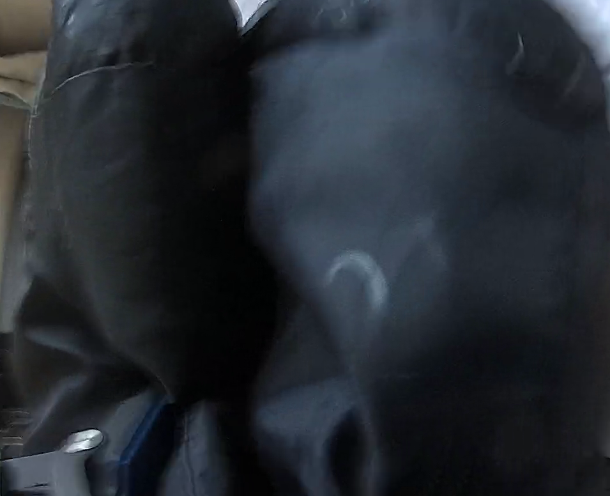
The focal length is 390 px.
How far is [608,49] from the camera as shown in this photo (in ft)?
0.250

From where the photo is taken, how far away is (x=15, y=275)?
0.893 m

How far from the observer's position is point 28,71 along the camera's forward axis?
2.544ft

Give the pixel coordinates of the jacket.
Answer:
[394, 219]

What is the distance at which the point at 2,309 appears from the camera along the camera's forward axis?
0.848 metres
